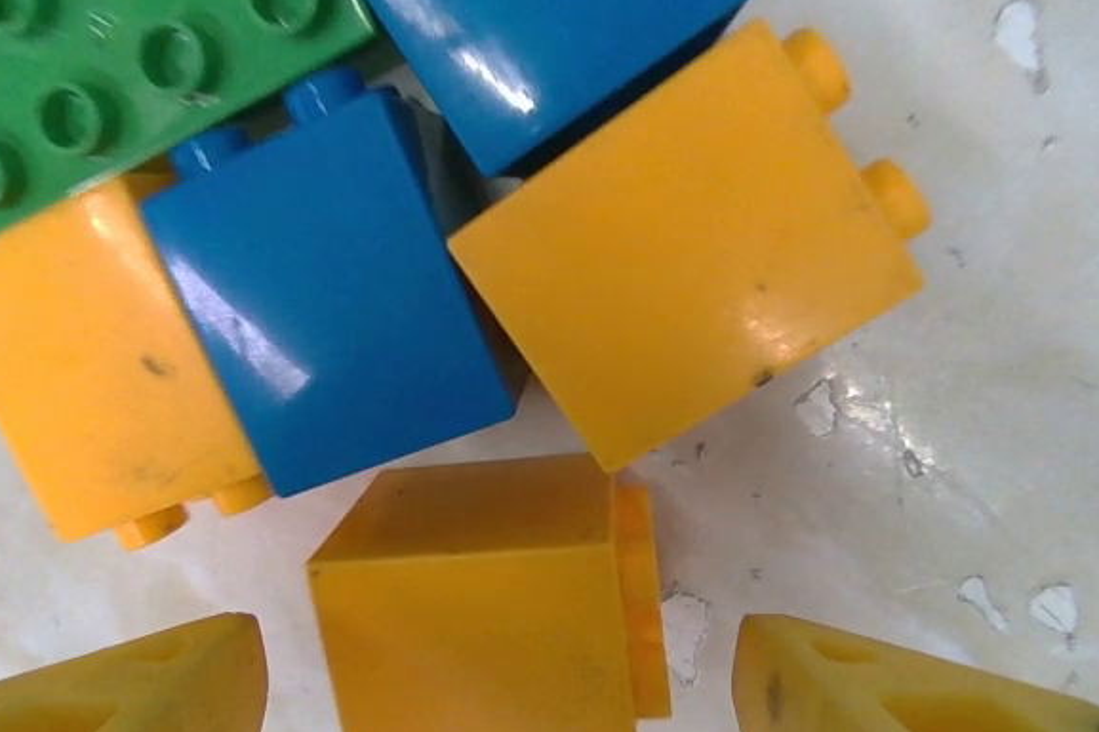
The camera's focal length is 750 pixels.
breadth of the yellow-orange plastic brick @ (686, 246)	4 centimetres
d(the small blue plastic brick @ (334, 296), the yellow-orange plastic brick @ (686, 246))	4 centimetres
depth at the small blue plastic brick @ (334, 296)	8 centimetres
